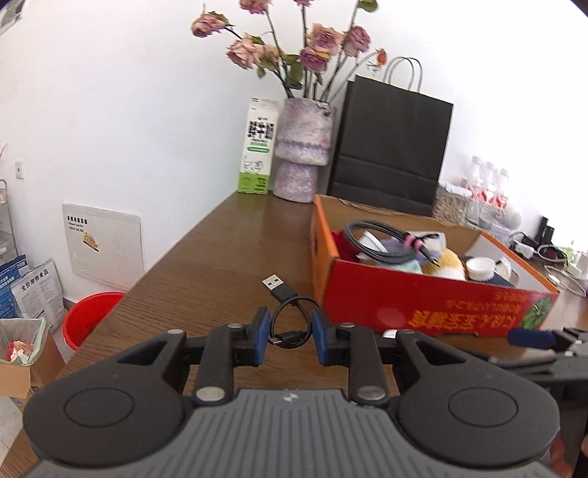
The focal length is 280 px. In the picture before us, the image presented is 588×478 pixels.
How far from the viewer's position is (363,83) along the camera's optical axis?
1.763 feet

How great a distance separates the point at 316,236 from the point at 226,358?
0.280 metres

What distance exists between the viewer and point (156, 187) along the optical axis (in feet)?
2.537

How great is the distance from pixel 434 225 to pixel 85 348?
0.507m

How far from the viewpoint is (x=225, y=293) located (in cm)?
27.3

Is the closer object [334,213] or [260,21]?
[334,213]

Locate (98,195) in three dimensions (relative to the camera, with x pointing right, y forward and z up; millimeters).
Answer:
(-693, 795, 180)

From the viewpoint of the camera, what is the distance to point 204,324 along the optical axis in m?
0.226

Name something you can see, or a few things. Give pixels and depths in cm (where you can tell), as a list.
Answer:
- black paper bag (391, 143): 57.6 cm
- brown table (206, 272): 30.4 cm
- milk carton (259, 147): 61.6 cm
- red cardboard box (423, 305): 22.8 cm
- short black USB cable (285, 313)
- red bucket (88, 316): 80.8 cm

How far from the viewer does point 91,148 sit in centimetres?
72.8

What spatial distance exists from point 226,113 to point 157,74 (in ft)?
0.899

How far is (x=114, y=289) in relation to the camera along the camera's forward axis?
948 millimetres

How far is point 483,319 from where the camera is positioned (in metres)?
0.237

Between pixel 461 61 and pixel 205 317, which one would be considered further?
pixel 461 61

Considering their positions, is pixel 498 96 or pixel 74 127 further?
pixel 74 127

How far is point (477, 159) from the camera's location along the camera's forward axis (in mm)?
625

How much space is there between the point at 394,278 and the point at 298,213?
0.368 meters

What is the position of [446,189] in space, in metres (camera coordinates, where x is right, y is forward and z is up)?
(0.386, 0.599, 0.140)
